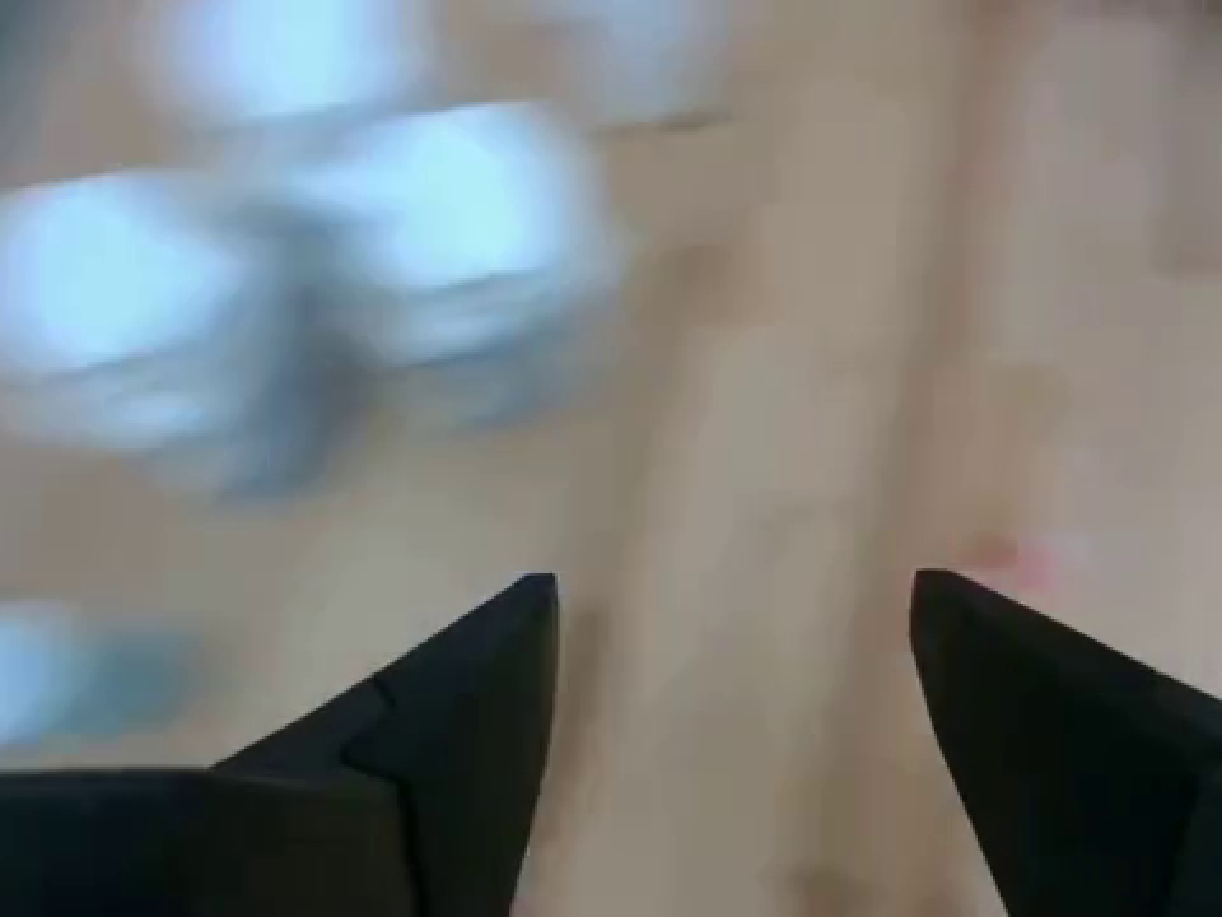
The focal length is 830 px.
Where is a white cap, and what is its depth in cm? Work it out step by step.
Position in the image: (253, 59)
Opposite edges: (146, 62), (428, 62)
Size in the image = 428 − 146 = 282 px
True size ≈ 14.3 cm
Distance from the camera = focal length × true size ÷ size in the image = 830 × 14.3 ÷ 282 = 42.1 cm
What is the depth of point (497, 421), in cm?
38.7
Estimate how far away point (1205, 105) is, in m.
0.470
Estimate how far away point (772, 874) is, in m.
0.350
